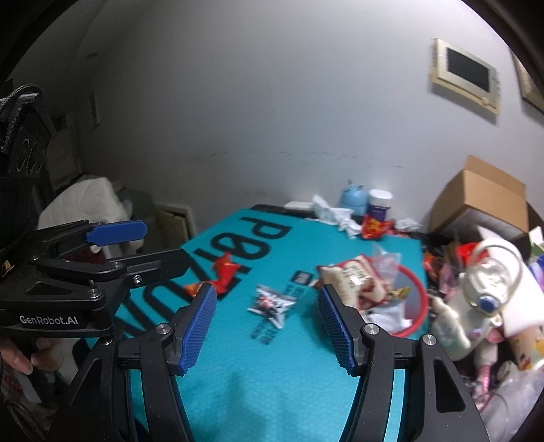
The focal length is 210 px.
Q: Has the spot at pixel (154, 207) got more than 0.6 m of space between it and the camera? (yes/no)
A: yes
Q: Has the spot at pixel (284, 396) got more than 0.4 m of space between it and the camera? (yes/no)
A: no
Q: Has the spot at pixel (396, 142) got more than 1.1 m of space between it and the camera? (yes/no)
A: no
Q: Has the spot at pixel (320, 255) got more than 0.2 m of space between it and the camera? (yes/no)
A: yes
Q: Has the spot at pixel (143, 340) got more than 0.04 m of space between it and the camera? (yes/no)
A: yes
